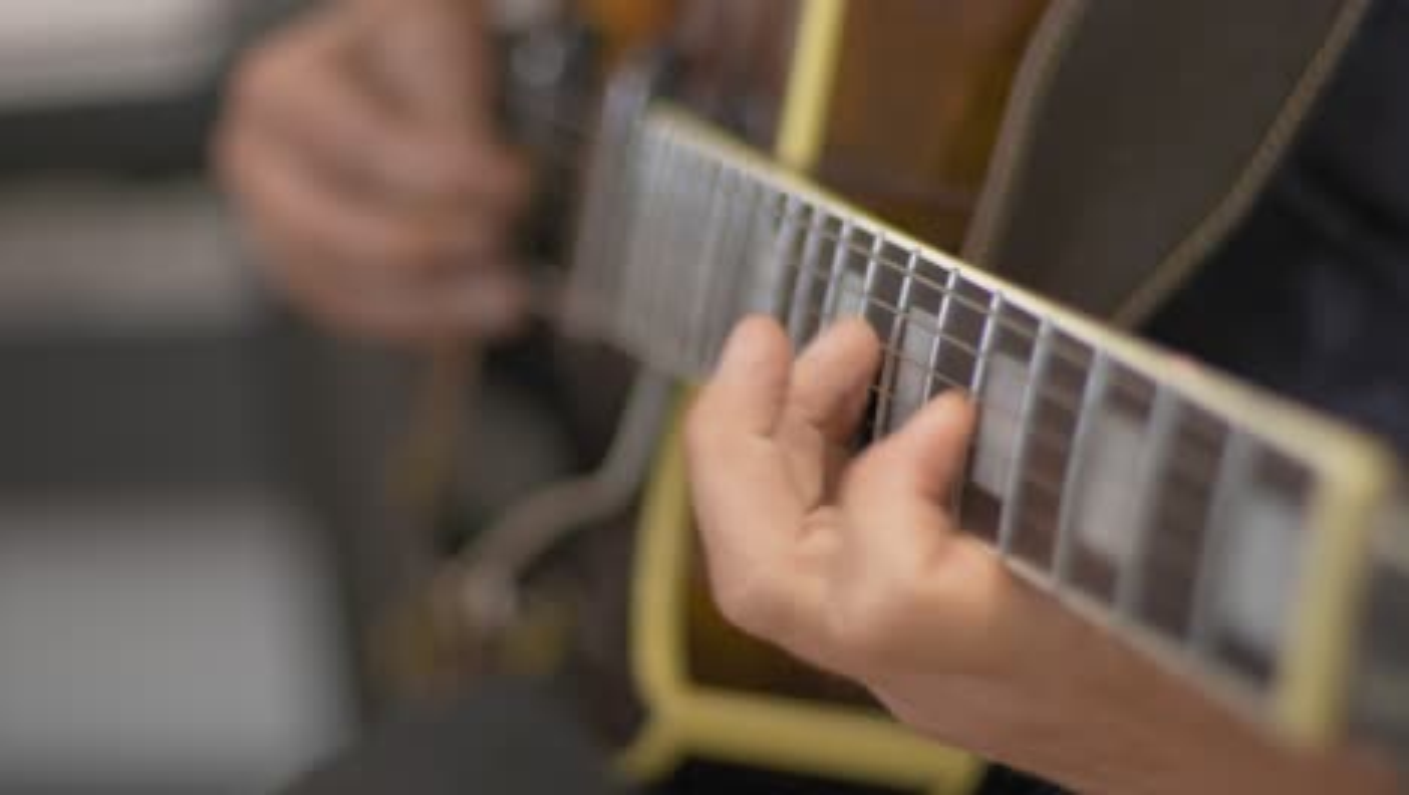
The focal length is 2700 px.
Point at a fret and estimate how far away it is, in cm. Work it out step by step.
Position in the image: (1025, 438)
Edges: (1004, 555), (1046, 320)
Apparent size = sqrt((1046 - 1004)**2 + (555 - 320)**2) = 239 px
Real size ~ 4.9 cm
Depth = focal length * real size / apparent size = 2700 * 4.9 / 239 = 55.4 cm
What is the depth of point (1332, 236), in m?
0.791
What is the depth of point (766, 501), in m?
0.618
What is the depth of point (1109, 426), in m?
0.532
